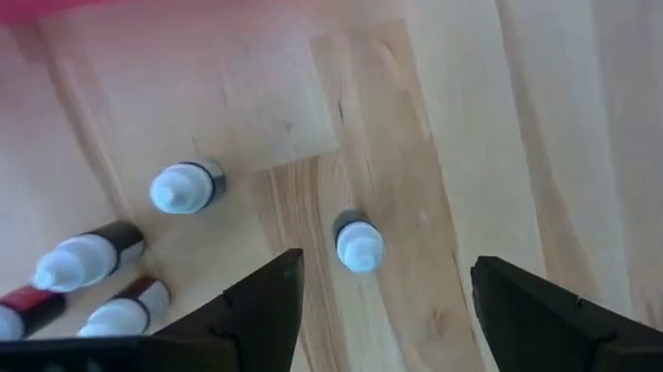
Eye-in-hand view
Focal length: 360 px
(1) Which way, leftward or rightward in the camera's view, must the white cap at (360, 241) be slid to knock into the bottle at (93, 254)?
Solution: leftward
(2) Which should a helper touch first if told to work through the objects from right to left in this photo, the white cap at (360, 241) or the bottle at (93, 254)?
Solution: the white cap
